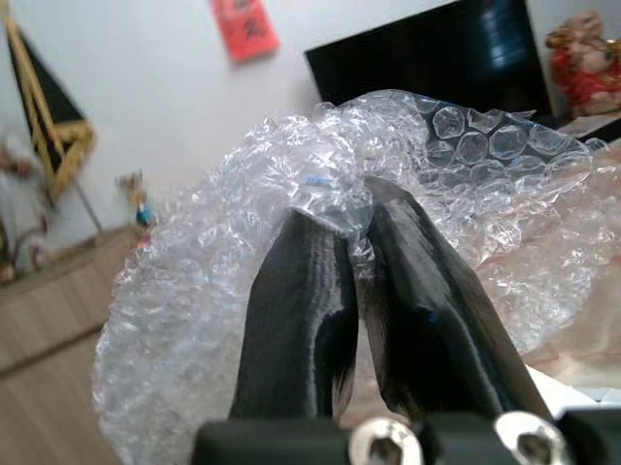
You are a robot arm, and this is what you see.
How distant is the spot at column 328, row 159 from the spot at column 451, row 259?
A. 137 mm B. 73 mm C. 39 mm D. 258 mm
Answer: C
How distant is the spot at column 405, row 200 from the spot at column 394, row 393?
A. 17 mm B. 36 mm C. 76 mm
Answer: B
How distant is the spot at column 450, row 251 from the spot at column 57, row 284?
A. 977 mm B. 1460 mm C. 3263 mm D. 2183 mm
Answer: A
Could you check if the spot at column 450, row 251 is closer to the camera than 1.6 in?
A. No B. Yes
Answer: A
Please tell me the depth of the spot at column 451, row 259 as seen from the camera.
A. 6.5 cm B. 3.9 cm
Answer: A
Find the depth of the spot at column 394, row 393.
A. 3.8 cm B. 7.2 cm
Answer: B
